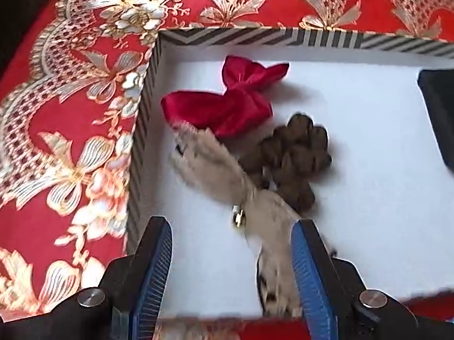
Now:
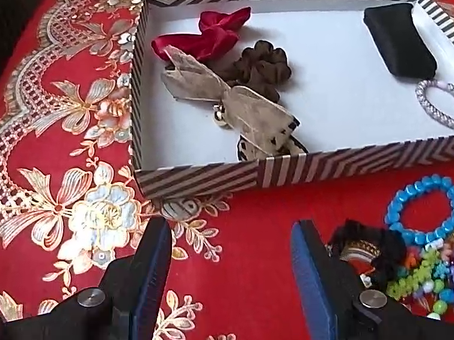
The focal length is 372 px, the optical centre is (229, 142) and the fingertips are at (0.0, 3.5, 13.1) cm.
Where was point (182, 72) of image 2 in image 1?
[195, 162]
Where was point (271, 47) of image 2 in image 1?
[310, 123]
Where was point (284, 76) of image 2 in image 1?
[323, 166]
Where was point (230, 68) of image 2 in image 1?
[256, 150]
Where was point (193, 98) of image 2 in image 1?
[208, 192]
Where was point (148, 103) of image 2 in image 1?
[152, 185]
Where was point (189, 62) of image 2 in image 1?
[206, 146]
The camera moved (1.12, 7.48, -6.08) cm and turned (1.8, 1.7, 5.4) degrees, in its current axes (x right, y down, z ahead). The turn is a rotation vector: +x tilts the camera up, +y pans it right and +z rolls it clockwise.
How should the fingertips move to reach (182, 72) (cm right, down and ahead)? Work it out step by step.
Match in image 1: (195, 162)
Lens distortion: small
Without the rotation = (195, 162) rotated by (-1.8, -1.7, -5.4) degrees = (186, 177)
Disparity in y = 177 - 72 = 105 px
Pixels from centre = 177 - 142 = 35 px
Depth = (focal length × move down - pixels from centre × move ahead) / disparity = (372 × 7.48 - 35 × (-6.08)) / 105 = (2782.56 - (-212.8)) / 105 = 2995.36 / 105 = 28.5 cm
Right of the camera = (x - centre x) × depth / focal length = (182 - 229) × 28.5 / 372 = -3.6 cm
Down from the camera = (y - centre y) × depth / focal length = (72 - 142) × 28.5 / 372 = -5.4 cm
Offset = (right, down, depth) - fingertips = (-3.6, -5.4, 28.5) - (0.0, 3.5, 13.1) = (-3.6, -8.9, 15.4) cm
Between the fingers? no
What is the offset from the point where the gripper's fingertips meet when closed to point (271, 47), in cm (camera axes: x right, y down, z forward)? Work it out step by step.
Match in image 1: (310, 123)
Lens distortion: small
Without the rotation = (310, 123) rotated by (-1.8, -1.7, -5.4) degrees = (297, 128)
Disparity in y = 128 - 47 = 81 px
Pixels from centre = 128 - 142 = -14 px
Depth = (focal length × move down - pixels from centre × move ahead) / disparity = (372 × 7.48 - (-14) × (-6.08)) / 81 = (2782.56 - 85.12) / 81 = 2697.44 / 81 = 33.3 cm
Right of the camera ≈ 3.9 cm
Down from the camera ≈ -8.8 cm
Offset = (right, down, depth) - fingertips = (3.9, -8.8, 33.3) - (0.0, 3.5, 13.1) = (3.9, -12.3, 20.2) cm
Between the fingers? no
